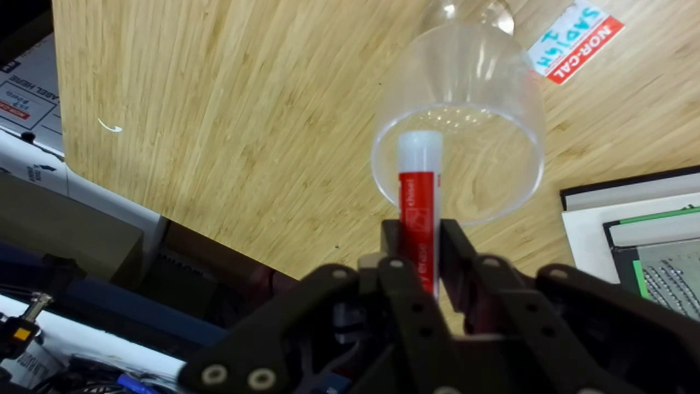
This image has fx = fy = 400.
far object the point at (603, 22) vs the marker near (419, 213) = The point at (603, 22).
